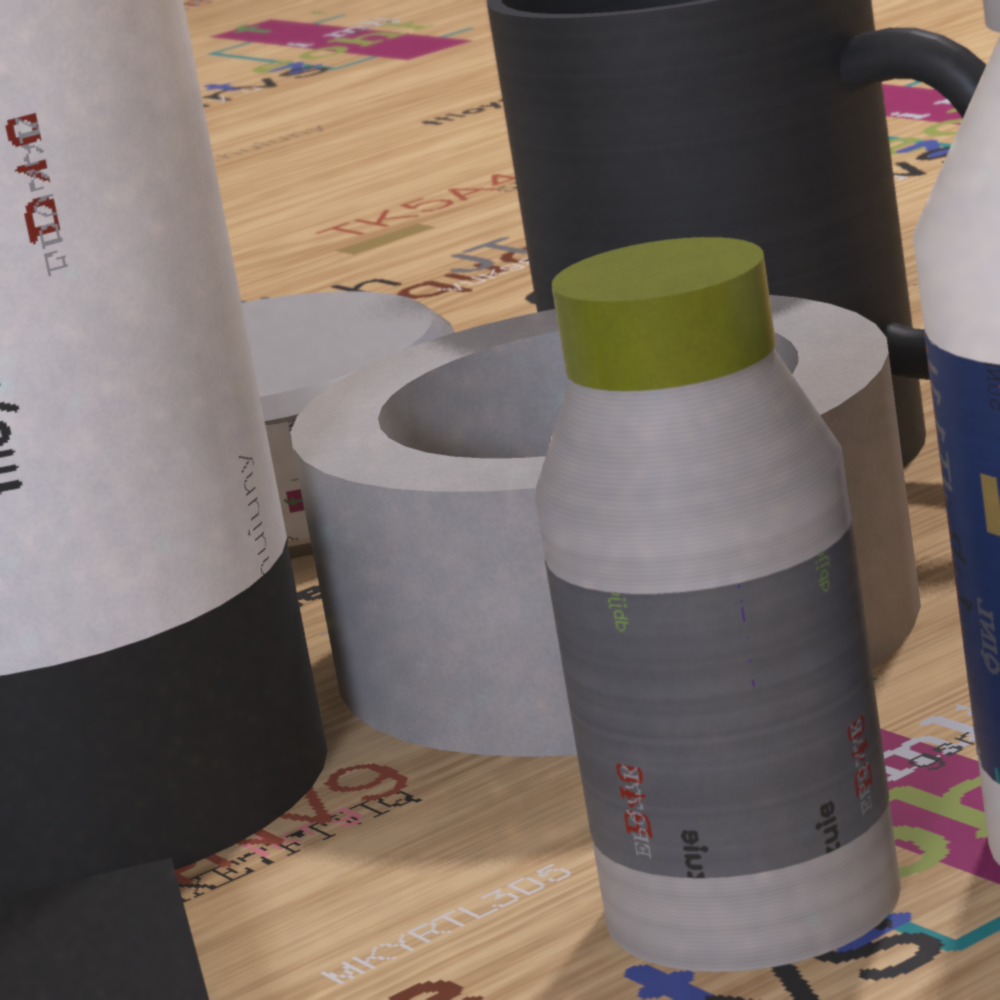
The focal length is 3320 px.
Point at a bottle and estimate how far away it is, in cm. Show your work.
Position in the image: (710, 620)
Edges: (655, 242), (760, 968)
Size in the image = sqrt((760 - 655)^2 + (968 - 242)^2) = 734 px
Actual size ≈ 10.5 cm
Distance from the camera = focal length * actual size / size in the image = 3320 * 10.5 / 734 = 47.5 cm
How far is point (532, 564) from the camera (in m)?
0.548
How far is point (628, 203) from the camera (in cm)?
63.9
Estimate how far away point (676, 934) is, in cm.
47.8
